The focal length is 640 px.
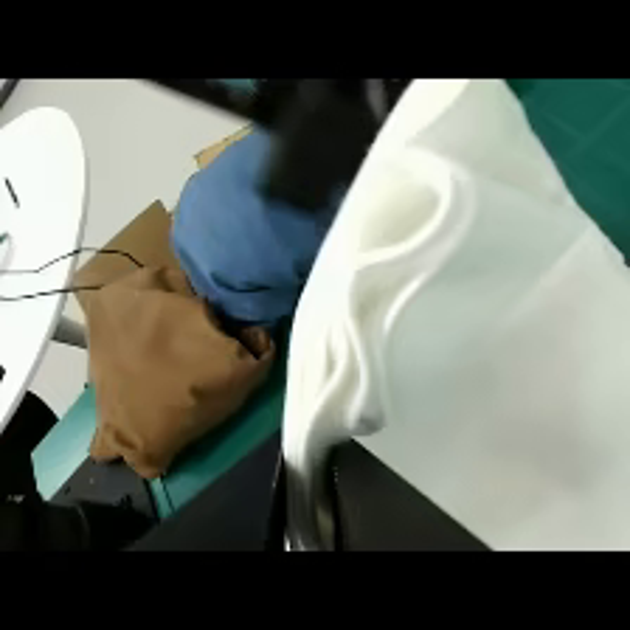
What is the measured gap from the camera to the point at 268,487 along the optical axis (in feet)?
0.419

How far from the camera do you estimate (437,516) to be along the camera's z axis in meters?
0.117

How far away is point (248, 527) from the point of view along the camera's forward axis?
0.111 meters

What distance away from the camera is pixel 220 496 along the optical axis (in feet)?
0.404

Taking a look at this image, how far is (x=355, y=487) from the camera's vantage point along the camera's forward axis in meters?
0.134

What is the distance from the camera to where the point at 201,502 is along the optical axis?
4.69 inches

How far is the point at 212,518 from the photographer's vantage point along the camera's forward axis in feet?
0.376

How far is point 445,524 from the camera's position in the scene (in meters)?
0.113
